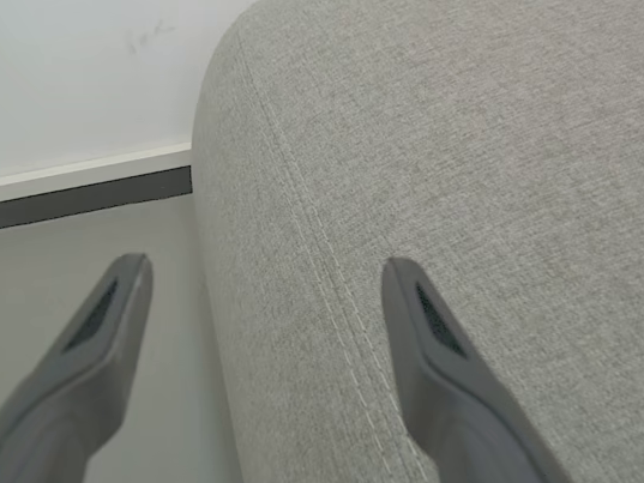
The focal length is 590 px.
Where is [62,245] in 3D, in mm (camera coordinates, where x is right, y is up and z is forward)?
(-301, -4, 658)

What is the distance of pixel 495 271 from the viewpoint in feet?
0.566

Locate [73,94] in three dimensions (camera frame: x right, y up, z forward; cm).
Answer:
(-26.0, 15.4, 59.0)

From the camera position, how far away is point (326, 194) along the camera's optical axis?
8.56 inches

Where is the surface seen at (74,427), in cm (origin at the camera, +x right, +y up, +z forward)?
(-3.3, -2.5, 7.7)

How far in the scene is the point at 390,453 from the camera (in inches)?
6.20

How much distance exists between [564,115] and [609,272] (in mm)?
68

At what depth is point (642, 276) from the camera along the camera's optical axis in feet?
0.525

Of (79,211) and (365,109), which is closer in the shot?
(365,109)

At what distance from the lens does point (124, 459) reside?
0.482 metres

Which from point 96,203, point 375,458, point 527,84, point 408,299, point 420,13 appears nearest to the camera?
point 408,299

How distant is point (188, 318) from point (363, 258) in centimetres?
42.8

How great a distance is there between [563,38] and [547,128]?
57mm

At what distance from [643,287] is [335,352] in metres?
0.086

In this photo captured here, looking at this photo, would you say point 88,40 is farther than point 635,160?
Yes

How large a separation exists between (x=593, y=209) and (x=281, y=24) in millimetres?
195

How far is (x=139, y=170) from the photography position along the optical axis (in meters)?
0.659

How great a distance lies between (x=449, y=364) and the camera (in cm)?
8.3

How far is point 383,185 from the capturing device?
0.207 meters

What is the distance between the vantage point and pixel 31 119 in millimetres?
595

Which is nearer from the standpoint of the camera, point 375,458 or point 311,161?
point 375,458

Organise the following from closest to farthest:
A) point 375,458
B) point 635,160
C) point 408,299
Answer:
point 408,299 < point 375,458 < point 635,160
